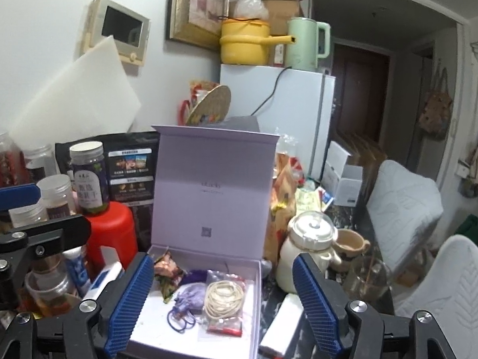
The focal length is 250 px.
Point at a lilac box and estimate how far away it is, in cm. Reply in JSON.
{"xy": [213, 177], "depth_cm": 45.6}
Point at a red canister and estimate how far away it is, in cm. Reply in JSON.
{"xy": [112, 228], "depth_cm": 37.4}
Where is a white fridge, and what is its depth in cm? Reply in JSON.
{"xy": [300, 105], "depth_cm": 96.8}
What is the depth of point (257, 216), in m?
0.452
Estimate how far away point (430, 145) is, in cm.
162.9
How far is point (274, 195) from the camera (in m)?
0.479
